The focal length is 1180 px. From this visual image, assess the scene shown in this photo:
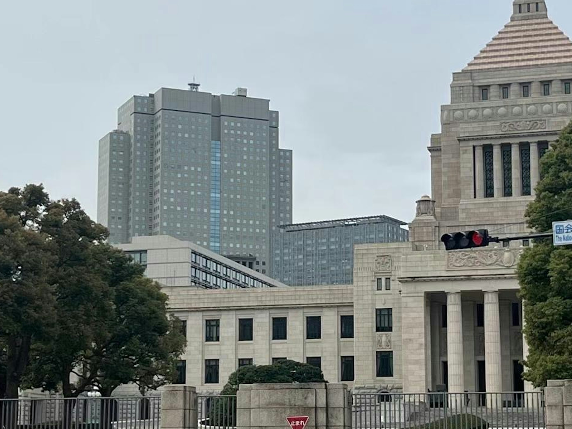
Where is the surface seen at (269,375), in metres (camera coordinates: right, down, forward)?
(-1.02, 10.02, 73.22)

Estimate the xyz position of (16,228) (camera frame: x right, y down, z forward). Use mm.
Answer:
(-13884, 745, 60825)

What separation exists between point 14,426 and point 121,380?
35.1 meters

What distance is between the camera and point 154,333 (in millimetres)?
73314

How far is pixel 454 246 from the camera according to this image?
26106 millimetres

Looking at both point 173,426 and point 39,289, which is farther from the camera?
point 39,289

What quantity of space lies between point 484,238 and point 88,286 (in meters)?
40.9

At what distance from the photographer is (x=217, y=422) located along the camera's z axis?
37146 mm

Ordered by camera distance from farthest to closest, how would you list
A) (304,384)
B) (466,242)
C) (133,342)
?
(133,342)
(304,384)
(466,242)

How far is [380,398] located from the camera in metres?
76.3

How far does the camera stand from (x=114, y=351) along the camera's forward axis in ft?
238

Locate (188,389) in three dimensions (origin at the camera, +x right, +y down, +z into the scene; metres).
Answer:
(-2.90, 5.21, 35.18)

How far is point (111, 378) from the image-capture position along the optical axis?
235 feet

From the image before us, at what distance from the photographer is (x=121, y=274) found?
242 feet

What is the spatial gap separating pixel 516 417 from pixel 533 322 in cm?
1194

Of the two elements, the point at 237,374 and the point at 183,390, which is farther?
the point at 237,374

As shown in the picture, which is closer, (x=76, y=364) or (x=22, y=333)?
(x=22, y=333)

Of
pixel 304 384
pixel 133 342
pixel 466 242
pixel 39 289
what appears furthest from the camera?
pixel 133 342

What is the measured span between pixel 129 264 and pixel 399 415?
41.3m

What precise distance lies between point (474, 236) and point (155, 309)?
4897 centimetres

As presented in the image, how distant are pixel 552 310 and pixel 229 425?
1787 cm

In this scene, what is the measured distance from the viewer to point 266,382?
67.6 m

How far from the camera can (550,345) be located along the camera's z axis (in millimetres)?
49558
